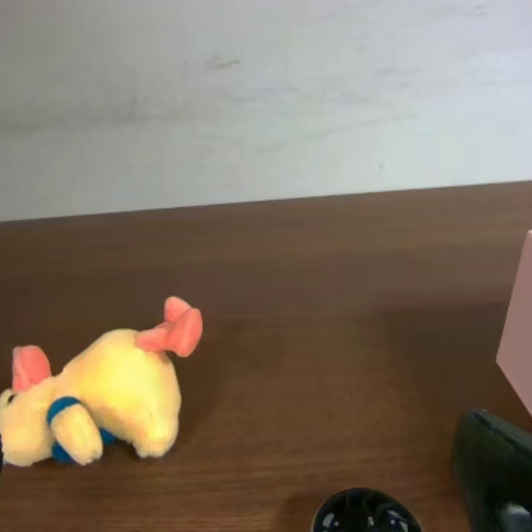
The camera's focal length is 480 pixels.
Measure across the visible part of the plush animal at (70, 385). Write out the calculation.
Real span ≈ 11.7 cm
Opposite edges: (2, 393), (174, 375)
Span in pixels = √((174 − 2)² + (393 − 375)²) = 173 px
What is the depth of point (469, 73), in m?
0.535
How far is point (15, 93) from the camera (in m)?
0.566
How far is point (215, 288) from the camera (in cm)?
45.4
